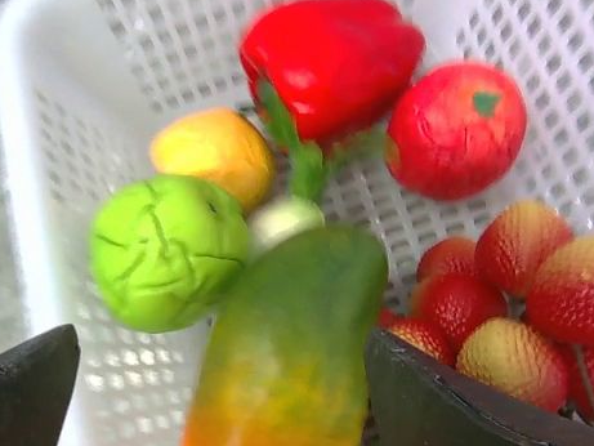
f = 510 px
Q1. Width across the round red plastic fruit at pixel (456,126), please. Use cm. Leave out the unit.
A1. 6

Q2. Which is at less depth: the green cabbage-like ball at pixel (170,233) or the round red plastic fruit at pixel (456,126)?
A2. green cabbage-like ball

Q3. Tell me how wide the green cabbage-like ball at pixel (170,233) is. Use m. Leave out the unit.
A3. 0.07

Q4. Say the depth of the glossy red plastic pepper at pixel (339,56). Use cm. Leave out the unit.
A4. 24

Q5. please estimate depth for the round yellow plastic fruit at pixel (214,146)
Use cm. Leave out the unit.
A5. 25

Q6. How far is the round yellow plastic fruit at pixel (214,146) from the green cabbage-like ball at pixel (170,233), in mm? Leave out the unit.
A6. 72

